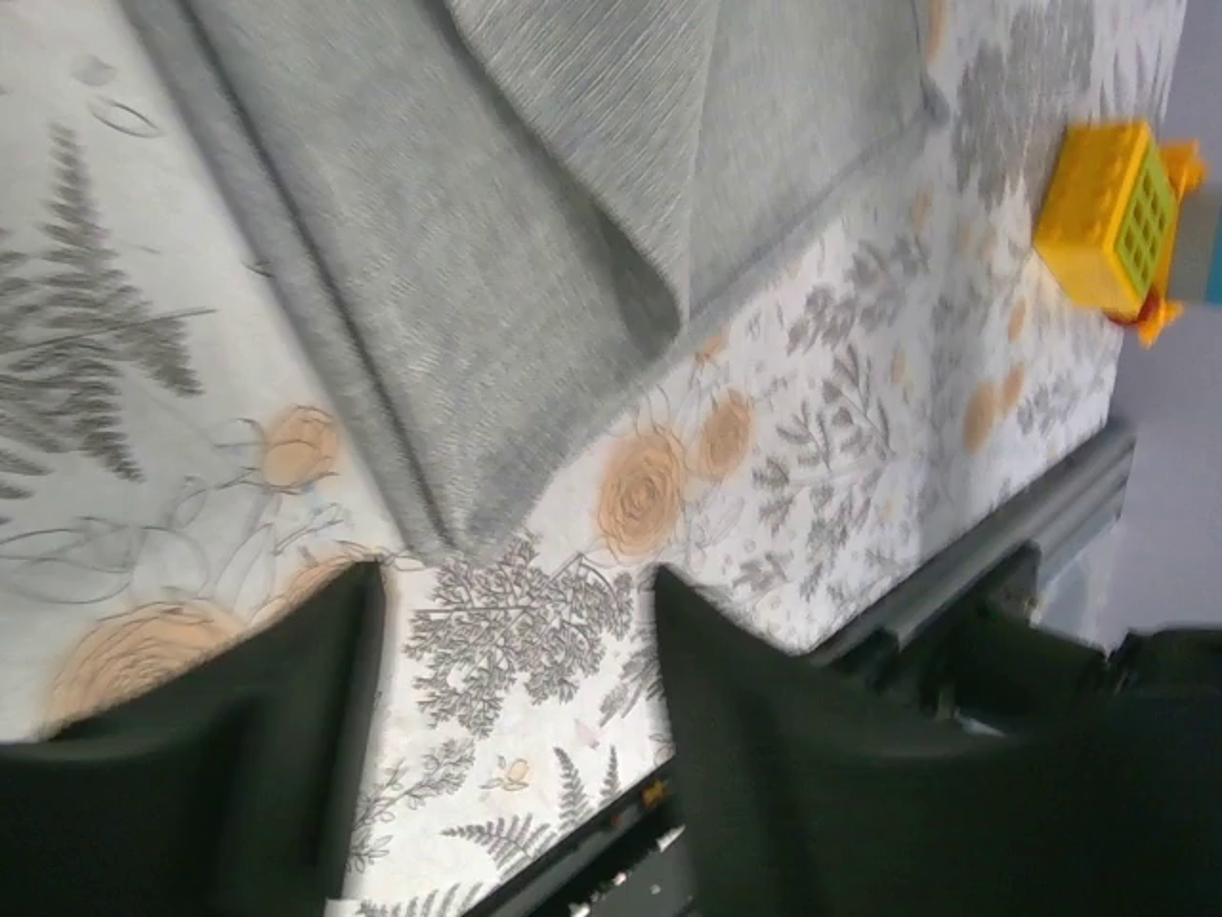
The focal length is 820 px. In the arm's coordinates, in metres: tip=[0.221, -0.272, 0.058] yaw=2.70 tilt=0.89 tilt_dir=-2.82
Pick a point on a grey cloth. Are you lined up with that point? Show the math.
Grey cloth: pixel (527, 176)
Spot straight below the gripper: (360, 498)
Offset right in the picture ≈ 0.050 m
Offset up in the picture ≈ 0.070 m
Picture right, in the arm's axes = (cos(yaw), sin(yaw)) = (cos(2.70), sin(2.70)) = (-0.904, 0.427)
Picture up, in the arm's axes = (-sin(yaw), cos(yaw)) = (-0.427, -0.904)
Move = offset right × picture right + offset up × picture up = 0.050 × (-0.904, 0.427) + 0.070 × (-0.427, -0.904) = (-0.075, -0.042) m
Goal = tip + move = (0.221, -0.272) + (-0.075, -0.042) = (0.146, -0.314) m
Distance to move = √((-0.075)² + (-0.042)²) = 0.086 m
Lined up (within 0.02 m)? 0.086 ≥ 0.02, so no
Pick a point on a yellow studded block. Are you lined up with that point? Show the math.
Yellow studded block: pixel (1106, 220)
Spot straight below the gripper: (360, 498)
Offset right in the picture ≈ 0.391 m
Offset up in the picture ≈ 0.060 m
Picture right, in the arm's axes = (cos(yaw), sin(yaw)) = (cos(2.70), sin(2.70)) = (-0.904, 0.427)
Picture up, in the arm's axes = (-sin(yaw), cos(yaw)) = (-0.427, -0.904)
Move = offset right × picture right + offset up × picture up = 0.391 × (-0.904, 0.427) + 0.060 × (-0.427, -0.904) = (-0.379, 0.113) m
Goal = tip + move = (0.221, -0.272) + (-0.379, 0.113) = (-0.158, -0.159) m
Distance to move = √((-0.379)² + 0.113²) = 0.395 m
Lined up (within 0.02 m)? 0.395 ≥ 0.02, so no
